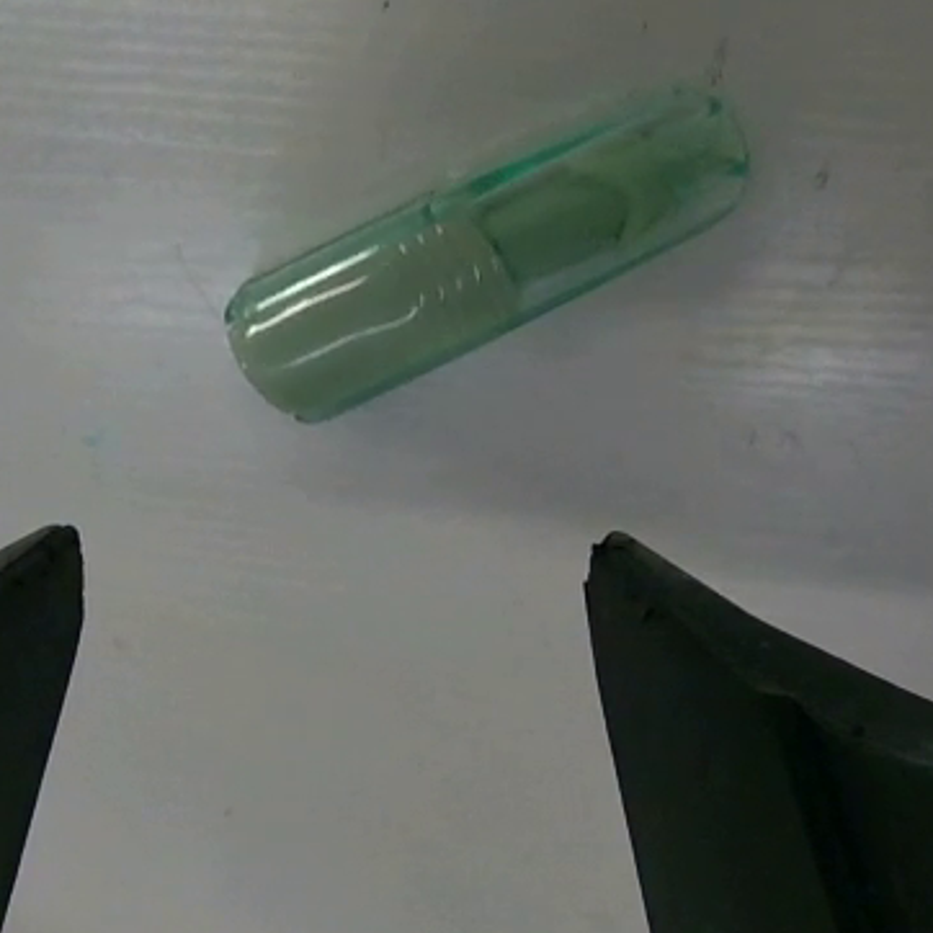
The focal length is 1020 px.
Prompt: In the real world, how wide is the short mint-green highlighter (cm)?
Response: 2.3 centimetres

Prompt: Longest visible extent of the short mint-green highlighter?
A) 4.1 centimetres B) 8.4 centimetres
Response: B) 8.4 centimetres

